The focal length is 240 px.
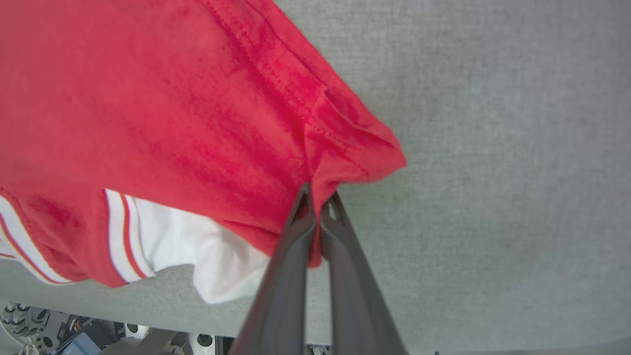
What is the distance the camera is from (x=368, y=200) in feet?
0.406

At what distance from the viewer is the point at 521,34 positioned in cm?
10.5

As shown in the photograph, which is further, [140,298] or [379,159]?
[140,298]

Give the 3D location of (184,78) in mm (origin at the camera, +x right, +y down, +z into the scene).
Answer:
(-65, -47, 118)

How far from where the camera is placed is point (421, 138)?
116 mm

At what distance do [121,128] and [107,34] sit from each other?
0.156 feet

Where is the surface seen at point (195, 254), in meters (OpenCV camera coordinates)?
(-0.063, 0.042, 0.125)

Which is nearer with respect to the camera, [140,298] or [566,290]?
[566,290]

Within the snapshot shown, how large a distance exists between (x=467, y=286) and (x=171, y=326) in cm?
18.6

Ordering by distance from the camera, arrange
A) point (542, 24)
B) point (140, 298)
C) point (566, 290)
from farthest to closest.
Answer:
point (140, 298) > point (566, 290) > point (542, 24)

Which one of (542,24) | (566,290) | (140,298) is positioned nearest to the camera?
(542,24)

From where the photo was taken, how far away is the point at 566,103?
10.8 centimetres

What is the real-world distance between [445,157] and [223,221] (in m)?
0.115

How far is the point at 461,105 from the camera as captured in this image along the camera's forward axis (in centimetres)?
11.2

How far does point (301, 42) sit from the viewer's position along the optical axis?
0.110m

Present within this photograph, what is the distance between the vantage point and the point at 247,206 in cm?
12.0

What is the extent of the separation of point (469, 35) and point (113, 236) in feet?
0.685

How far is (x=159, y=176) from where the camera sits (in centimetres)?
12.4

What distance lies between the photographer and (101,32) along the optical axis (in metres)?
0.117

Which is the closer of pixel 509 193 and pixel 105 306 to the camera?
pixel 509 193

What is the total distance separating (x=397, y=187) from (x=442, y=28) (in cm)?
7.5

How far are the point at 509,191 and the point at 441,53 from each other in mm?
75

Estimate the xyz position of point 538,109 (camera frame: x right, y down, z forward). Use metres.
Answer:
(0.105, -0.030, 0.109)
